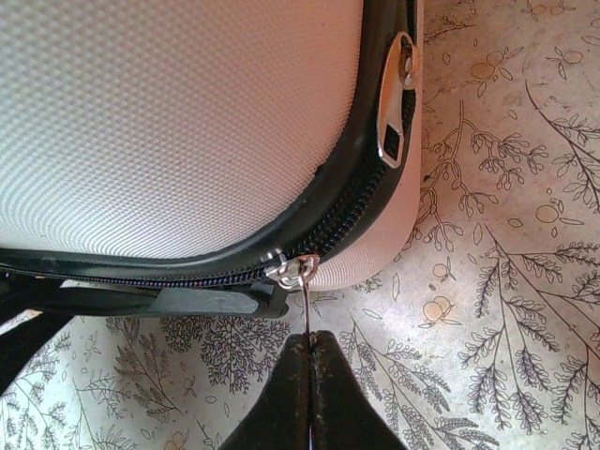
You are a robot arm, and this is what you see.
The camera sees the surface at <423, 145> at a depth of 0.21 m.
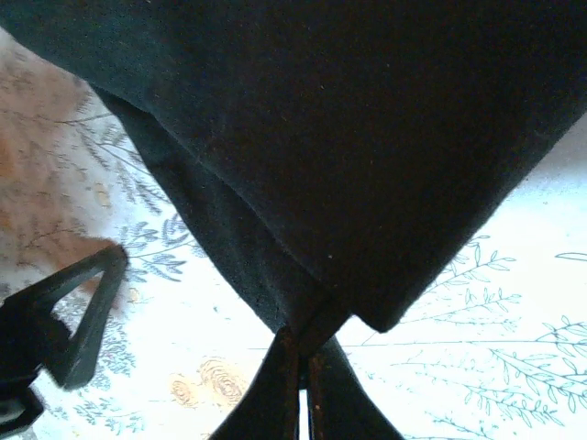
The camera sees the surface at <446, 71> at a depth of 0.10 m.
